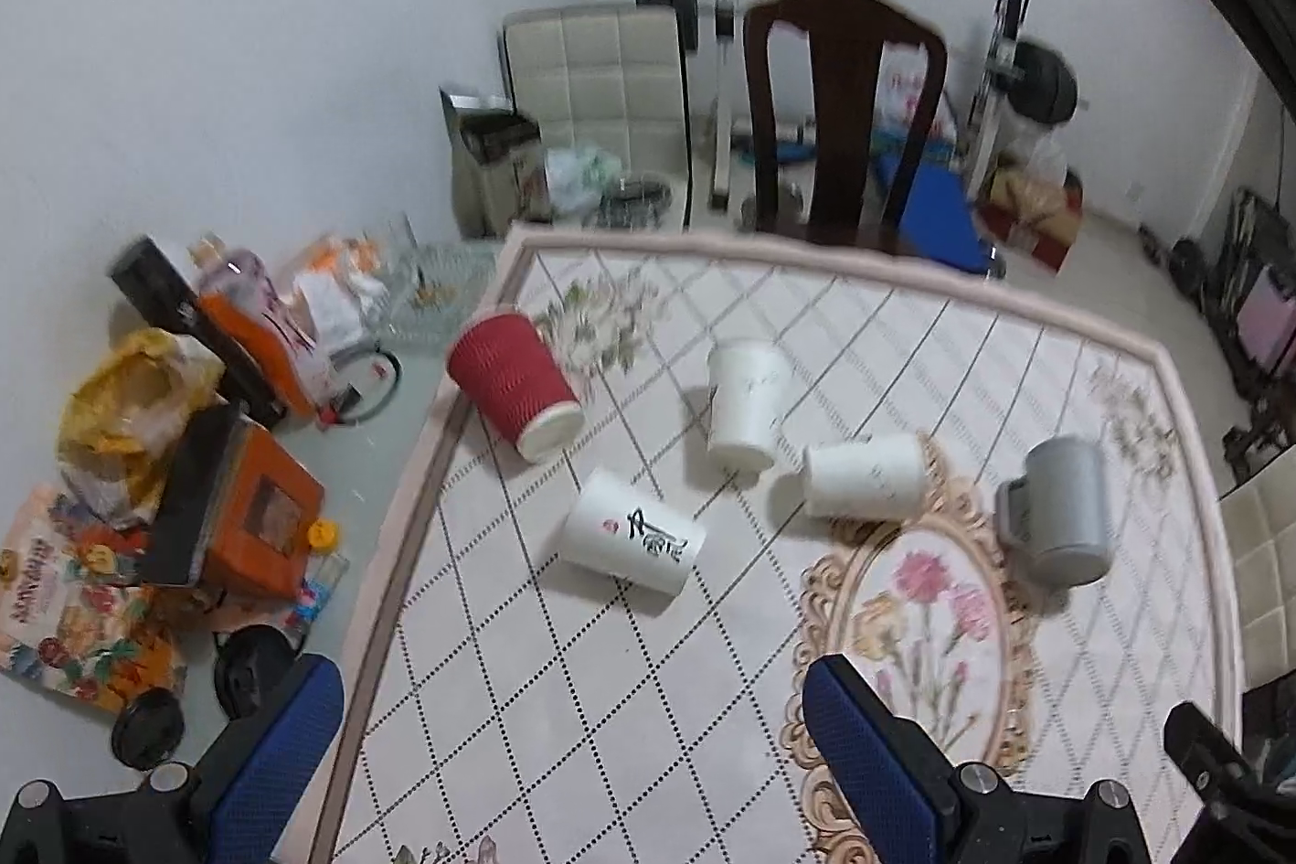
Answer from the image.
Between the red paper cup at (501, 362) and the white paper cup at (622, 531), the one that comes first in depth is the white paper cup.
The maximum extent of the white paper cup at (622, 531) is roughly 9 cm.
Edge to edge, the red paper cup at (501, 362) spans 7 cm.
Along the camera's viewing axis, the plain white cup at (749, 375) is 41 cm out.
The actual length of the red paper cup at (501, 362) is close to 13 cm.
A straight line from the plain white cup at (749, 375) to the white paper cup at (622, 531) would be 16 cm long.
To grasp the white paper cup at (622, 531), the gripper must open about 6 cm.
